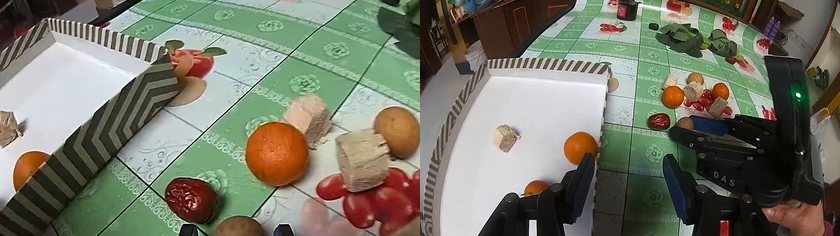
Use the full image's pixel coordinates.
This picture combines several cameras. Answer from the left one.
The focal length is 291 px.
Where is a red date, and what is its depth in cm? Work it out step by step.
Position in the image: (192, 200)
Endpoints: (166, 186), (216, 211)
Size in the image = sqrt((216 - 166)^2 + (211 - 186)^2) = 56 px
Actual size: about 2.7 cm
Depth = focal length * actual size / size in the image = 291 * 2.7 / 56 = 14.0 cm
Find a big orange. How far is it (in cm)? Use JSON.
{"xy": [277, 154], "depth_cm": 12.9}
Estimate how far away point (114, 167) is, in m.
0.171
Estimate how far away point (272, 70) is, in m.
0.202
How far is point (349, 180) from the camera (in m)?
0.124
